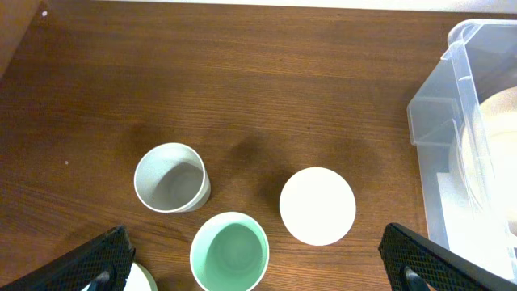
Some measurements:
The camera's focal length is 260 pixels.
distance gripper fingertips→the mint green cup at x=230, y=246? A rough figure will do. 0.26 meters.
Checking alignment with the white cup at x=171, y=176: does the arm go left or right? Left.
If we only count the gripper's forward direction, how far is the white cup at x=171, y=176 from the fingertips? A rough figure will do. 0.23 meters.
